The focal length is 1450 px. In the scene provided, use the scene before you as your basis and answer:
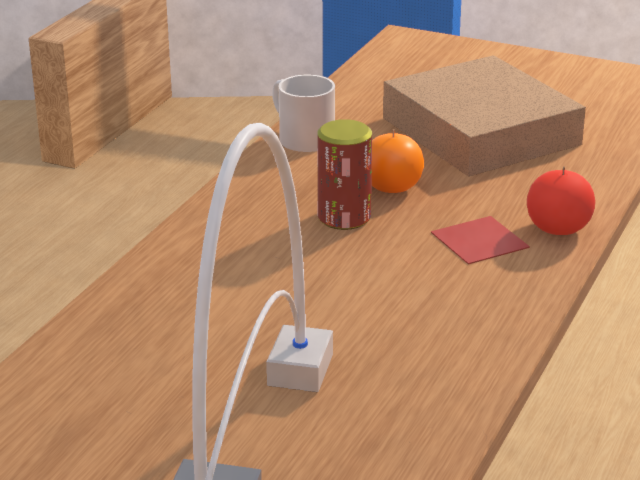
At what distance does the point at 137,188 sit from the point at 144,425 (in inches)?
95.33

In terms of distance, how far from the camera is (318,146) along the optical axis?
1.74 metres

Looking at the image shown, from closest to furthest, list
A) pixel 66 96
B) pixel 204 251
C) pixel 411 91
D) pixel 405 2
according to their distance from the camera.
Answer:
1. pixel 204 251
2. pixel 411 91
3. pixel 405 2
4. pixel 66 96

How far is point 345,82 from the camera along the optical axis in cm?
217.3

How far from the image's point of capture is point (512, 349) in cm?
154.9

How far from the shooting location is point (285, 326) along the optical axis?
152.9 centimetres

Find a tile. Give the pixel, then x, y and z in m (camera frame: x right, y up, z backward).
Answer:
(479, 239), at (0.193, 0.001, -1.752)

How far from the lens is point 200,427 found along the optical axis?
1.14 meters

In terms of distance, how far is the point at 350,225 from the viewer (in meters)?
1.77

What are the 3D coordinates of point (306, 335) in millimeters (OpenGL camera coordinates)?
(-14, -100, -1514)

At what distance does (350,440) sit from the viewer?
4.634 feet

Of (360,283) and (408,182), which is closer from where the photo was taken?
(360,283)

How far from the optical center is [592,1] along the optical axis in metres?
4.22

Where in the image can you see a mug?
[303, 109]

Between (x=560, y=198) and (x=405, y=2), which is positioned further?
(x=405, y=2)

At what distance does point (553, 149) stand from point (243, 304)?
0.55 metres

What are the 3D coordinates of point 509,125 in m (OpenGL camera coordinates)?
(0.249, 0.150, -1.903)

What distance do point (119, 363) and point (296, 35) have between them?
2.81 m

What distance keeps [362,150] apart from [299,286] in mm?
325
